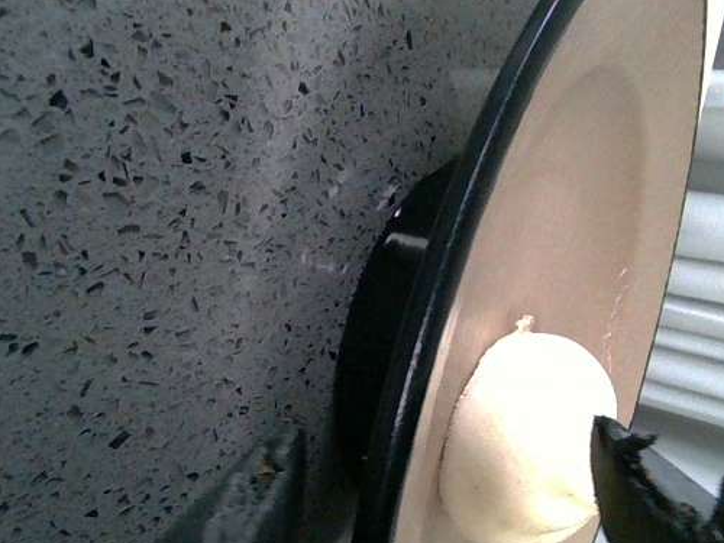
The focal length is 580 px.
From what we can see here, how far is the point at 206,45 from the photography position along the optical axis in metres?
0.093

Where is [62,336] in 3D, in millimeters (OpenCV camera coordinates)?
(-41, 9, 80)

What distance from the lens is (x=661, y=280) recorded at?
23.3 cm

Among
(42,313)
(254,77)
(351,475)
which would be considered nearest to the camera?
(42,313)

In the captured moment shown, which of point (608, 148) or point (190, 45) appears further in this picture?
point (608, 148)

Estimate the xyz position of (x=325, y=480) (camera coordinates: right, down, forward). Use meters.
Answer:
(-0.009, 0.052, 0.141)

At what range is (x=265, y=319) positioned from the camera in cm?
11.4

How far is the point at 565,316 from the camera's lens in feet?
0.696

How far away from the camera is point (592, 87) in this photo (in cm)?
15.7

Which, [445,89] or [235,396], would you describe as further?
[445,89]

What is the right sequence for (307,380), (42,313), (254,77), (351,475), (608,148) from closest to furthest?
1. (42,313)
2. (254,77)
3. (307,380)
4. (351,475)
5. (608,148)

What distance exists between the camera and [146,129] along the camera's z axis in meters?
0.086

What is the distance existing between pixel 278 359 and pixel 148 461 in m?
0.033

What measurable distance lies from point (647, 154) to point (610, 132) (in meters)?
0.030

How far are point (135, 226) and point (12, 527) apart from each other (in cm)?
4.5

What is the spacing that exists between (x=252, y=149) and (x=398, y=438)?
0.062m

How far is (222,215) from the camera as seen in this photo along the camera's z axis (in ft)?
0.329

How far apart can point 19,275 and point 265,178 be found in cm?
4.5

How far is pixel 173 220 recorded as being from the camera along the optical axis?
9.2cm

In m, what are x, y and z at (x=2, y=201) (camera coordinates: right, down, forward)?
(-0.043, -0.008, 0.072)

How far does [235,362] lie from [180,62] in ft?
0.172

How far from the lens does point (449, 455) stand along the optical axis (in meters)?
0.135

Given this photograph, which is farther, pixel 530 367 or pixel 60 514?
pixel 530 367
